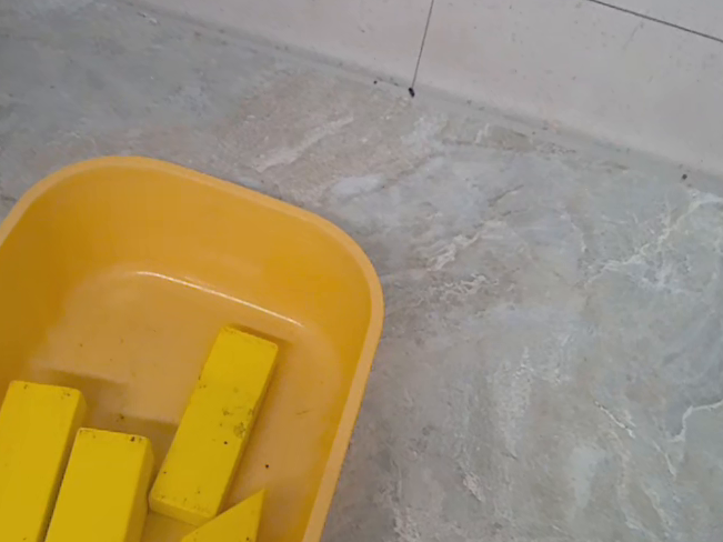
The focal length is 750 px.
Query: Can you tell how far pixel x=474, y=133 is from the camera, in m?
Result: Somewhere near 0.51 meters.
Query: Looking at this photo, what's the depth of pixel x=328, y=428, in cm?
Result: Roughly 36 centimeters.
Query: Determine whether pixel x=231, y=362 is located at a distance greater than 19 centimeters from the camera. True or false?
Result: true
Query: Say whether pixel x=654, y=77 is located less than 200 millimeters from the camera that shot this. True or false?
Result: false
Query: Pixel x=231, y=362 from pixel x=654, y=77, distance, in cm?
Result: roughly 34 centimeters
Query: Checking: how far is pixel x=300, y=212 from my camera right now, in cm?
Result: Estimated at 36 centimeters.
